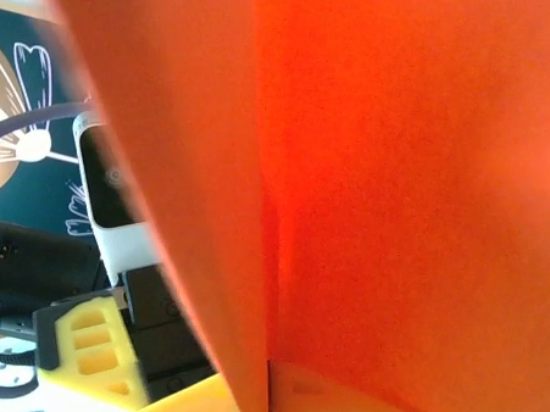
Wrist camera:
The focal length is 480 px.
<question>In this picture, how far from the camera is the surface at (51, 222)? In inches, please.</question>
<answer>Approximately 25.6in.</answer>
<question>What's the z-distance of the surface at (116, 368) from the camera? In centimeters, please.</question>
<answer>13.3cm, roughly.</answer>
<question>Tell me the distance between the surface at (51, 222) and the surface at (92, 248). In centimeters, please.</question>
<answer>It comes to 43.6cm.</answer>
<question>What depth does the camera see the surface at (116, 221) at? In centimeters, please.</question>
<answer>About 18.7cm from the camera.</answer>
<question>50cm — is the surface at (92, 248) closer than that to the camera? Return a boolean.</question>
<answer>true</answer>
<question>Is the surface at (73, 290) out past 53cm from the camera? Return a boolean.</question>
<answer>false</answer>
